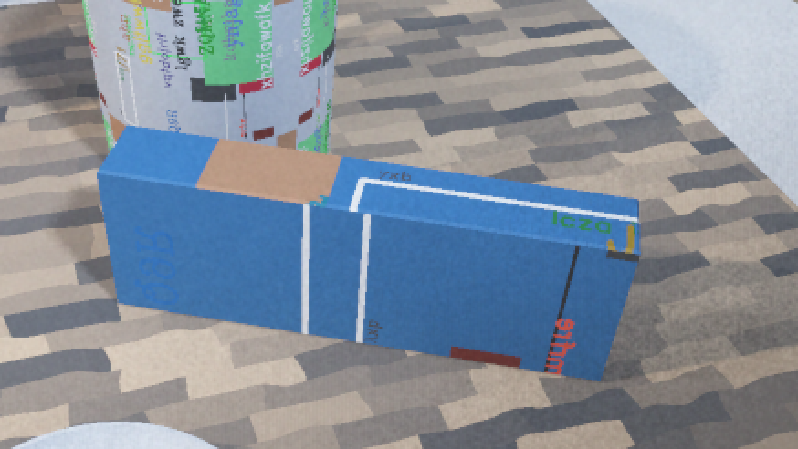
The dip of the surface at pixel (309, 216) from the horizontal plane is 90°.
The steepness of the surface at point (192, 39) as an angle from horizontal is 89°.
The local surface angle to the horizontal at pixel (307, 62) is 89°.
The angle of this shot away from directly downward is 51°.
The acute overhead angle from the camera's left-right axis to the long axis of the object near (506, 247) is 9°.
